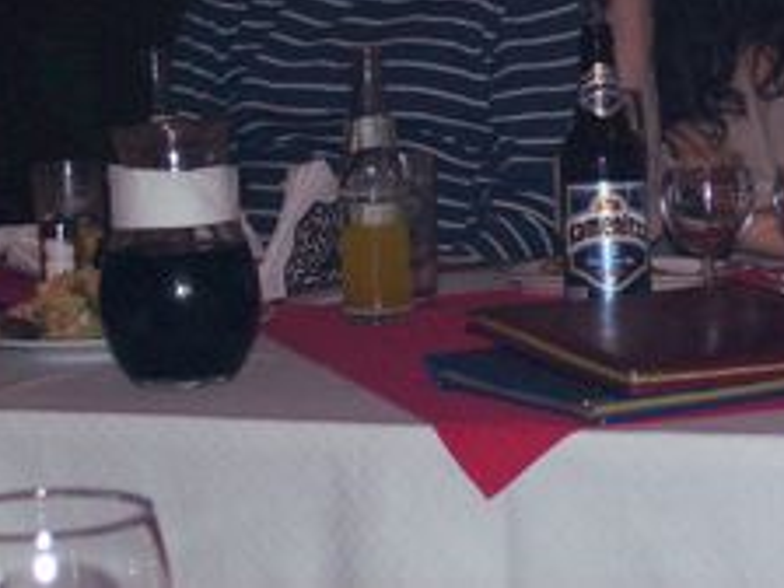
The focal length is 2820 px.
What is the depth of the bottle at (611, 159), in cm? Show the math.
Endpoints: (595, 22), (609, 298)
Real span: about 22.4 cm
Span in the image = sqrt((609 - 595)^2 + (298 - 22)^2) = 276 px
Depth = focal length * real span / span in the image = 2820 * 22.4 / 276 = 228.9 cm
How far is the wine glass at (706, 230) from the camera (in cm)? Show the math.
Endpoints: (706, 163), (706, 283)
Real span: about 9.9 cm
Span in the image = 283 - 163 = 120 px
Depth = focal length * real span / span in the image = 2820 * 9.9 / 120 = 232.7 cm
